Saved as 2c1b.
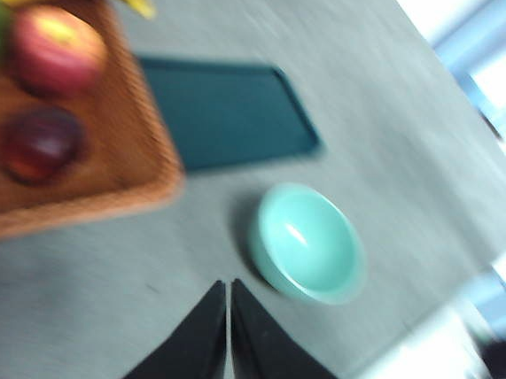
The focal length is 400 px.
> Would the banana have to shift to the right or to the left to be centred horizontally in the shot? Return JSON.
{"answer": "right"}
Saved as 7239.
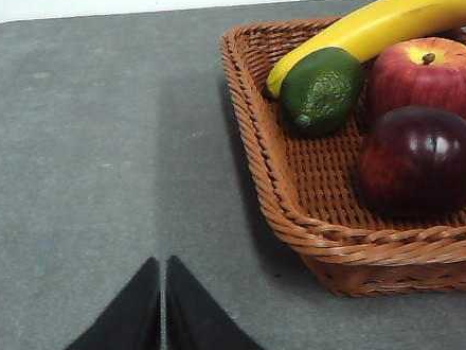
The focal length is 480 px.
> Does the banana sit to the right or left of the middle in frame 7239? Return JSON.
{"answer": "right"}
